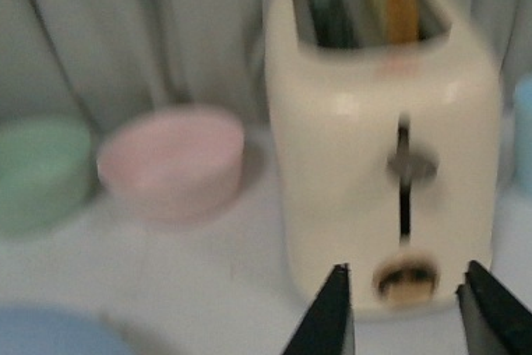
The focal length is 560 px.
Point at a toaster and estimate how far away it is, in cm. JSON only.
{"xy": [387, 129], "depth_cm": 26.8}
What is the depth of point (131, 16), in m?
0.448
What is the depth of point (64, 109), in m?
0.514
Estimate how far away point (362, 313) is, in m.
0.332
